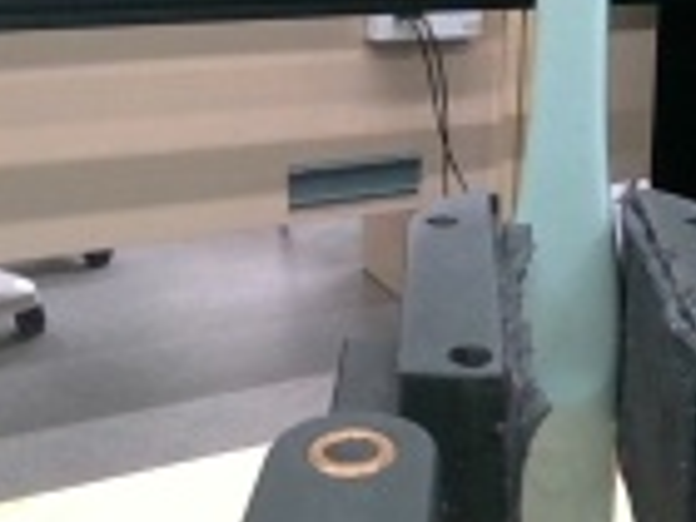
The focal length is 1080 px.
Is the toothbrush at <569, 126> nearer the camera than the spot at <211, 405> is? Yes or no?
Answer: Yes
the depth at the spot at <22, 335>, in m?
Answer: 2.067 m
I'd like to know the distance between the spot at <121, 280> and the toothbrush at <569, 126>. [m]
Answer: 2.259 m
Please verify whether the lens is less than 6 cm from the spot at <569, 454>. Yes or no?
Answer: No
